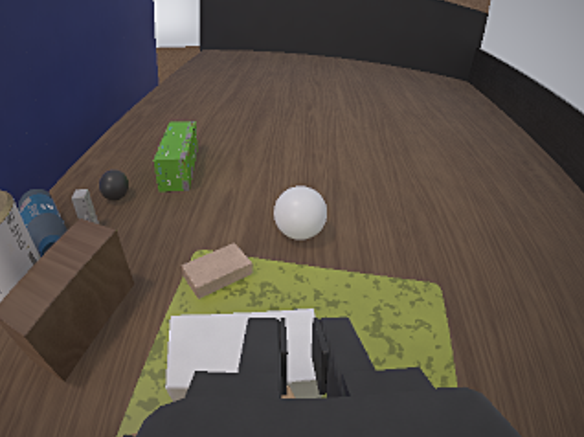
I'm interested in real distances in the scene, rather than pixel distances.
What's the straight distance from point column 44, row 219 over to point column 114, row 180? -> 0.105 meters.
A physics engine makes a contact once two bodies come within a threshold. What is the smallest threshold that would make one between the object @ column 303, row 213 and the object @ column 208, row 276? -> 0.049 meters.
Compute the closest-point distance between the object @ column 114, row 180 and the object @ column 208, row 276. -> 0.154 meters.
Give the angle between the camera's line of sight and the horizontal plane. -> 39 deg.
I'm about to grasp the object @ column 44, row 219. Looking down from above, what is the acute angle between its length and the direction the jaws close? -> 47 deg.
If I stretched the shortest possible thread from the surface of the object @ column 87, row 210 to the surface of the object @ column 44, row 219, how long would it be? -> 0.018 meters.
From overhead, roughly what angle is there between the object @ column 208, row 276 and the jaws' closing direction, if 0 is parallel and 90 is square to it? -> 36 deg.
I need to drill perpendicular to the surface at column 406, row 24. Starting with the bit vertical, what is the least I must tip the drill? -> 90 deg.
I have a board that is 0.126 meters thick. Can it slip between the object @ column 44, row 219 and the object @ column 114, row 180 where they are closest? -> No.
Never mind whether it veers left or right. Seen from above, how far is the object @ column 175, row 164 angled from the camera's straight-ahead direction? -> 11 deg.
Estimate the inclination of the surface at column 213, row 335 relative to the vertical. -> 90 deg.
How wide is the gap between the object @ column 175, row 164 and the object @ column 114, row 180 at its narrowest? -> 0.037 meters.
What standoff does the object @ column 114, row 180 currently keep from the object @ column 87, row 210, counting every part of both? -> 0.033 meters.
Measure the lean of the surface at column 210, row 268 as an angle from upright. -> 89 deg.
